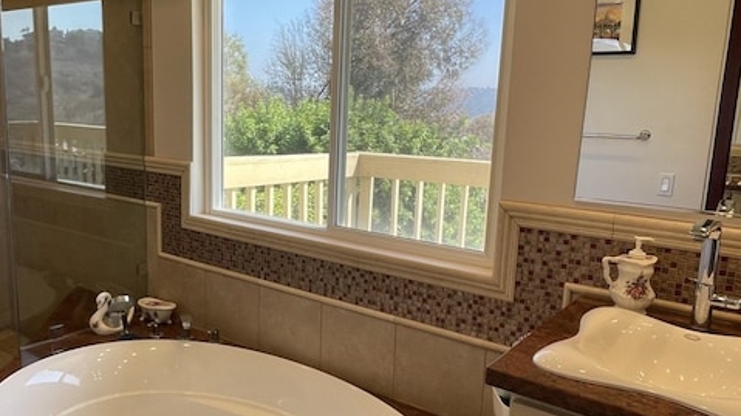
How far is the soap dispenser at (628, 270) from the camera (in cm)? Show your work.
Edges: (637, 236), (637, 312)
Real size ≈ 19.5 cm
Size in pixels = 312 - 236 = 76 px
Focal length ≈ 630 px
Distance = focal length · real size / size in pixels = 630 · 19.5 / 76 = 161.6 cm
